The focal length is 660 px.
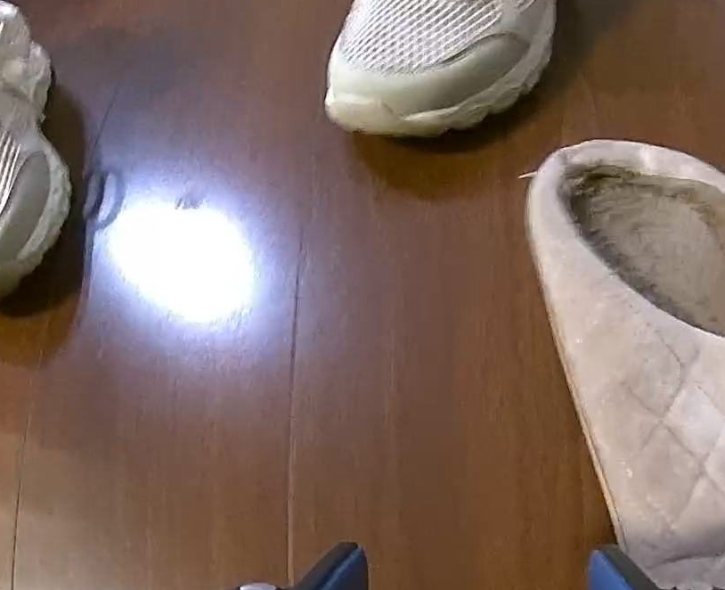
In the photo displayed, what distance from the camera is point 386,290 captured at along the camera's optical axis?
28.5 centimetres

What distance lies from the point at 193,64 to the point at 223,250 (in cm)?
15.1

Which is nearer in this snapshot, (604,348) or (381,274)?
(604,348)

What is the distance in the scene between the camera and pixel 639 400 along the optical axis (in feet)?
0.629

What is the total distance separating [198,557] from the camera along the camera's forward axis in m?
0.247

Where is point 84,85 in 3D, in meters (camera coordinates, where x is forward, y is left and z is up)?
(0.413, 0.194, 0.148)

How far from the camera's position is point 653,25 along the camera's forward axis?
1.112ft

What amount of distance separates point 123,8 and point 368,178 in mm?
287

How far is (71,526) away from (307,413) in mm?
122

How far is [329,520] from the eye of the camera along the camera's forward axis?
0.799ft

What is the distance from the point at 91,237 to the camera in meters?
0.340

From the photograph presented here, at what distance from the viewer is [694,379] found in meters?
0.187

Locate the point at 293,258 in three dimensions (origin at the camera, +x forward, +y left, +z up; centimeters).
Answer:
(30.4, 3.2, 1.7)

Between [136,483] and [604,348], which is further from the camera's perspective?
[136,483]

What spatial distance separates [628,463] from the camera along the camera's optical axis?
187 millimetres

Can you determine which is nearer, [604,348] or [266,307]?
[604,348]

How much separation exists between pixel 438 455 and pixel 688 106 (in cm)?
22.1

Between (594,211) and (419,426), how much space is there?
0.360 feet

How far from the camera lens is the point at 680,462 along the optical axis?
0.593 feet

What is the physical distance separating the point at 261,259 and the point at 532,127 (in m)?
0.144

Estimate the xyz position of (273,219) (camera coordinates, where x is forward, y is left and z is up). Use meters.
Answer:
(0.317, 0.043, 0.037)
